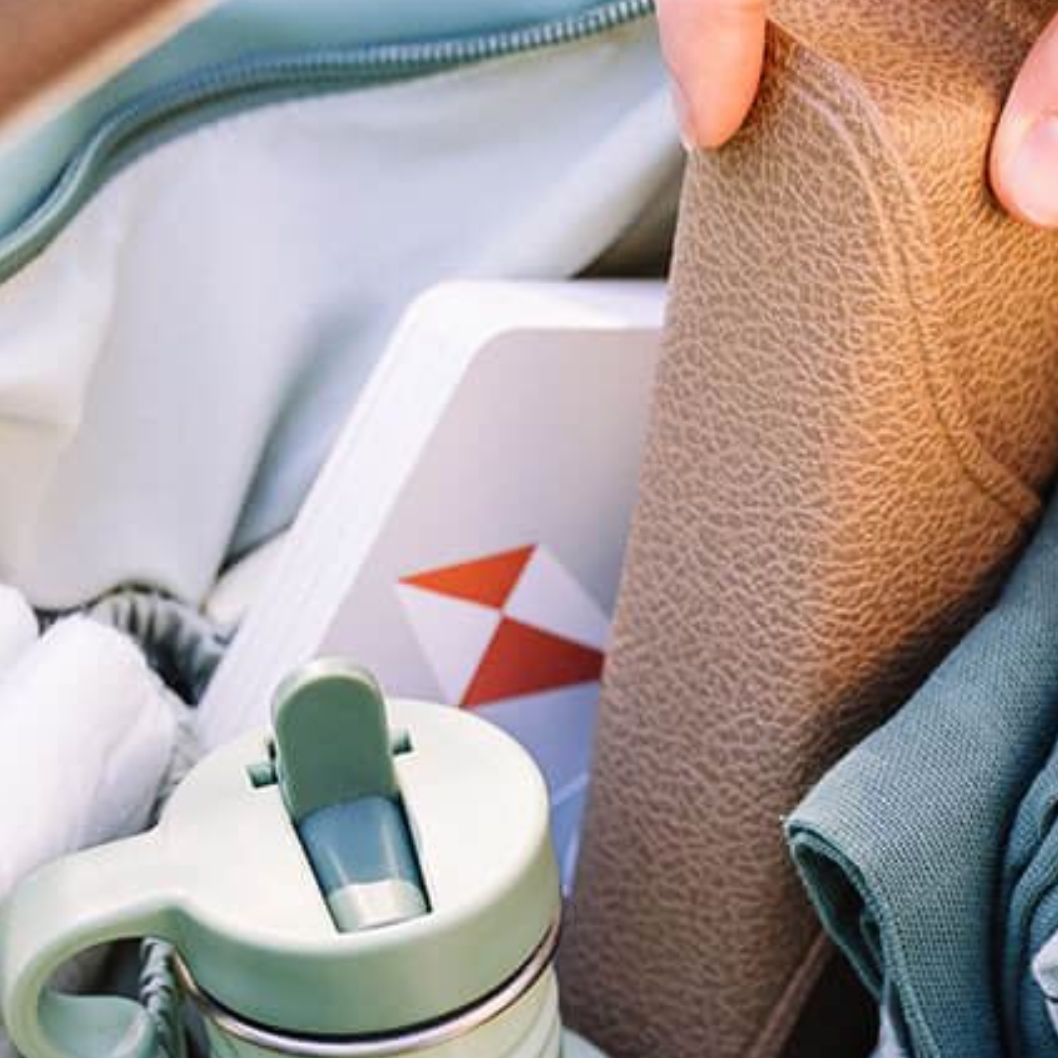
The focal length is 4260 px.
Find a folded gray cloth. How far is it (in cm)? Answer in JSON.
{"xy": [1056, 735], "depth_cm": 61.7}
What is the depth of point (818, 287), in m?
0.589
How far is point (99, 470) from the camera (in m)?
0.676
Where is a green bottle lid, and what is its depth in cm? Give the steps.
Location: (304, 881)
Edge pixels: (3, 984), (550, 796)
Span in pixels = √((550 − 3)² + (984 − 796)²) = 578 px
Real span ≈ 7.6 cm
Distance = focal length × real span / span in pixels = 4260 × 7.6 / 578 = 56.0 cm
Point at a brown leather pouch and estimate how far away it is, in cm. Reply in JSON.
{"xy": [816, 487], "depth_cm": 60.3}
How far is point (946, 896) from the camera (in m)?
0.594
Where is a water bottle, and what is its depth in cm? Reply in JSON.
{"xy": [357, 989], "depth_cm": 54.7}
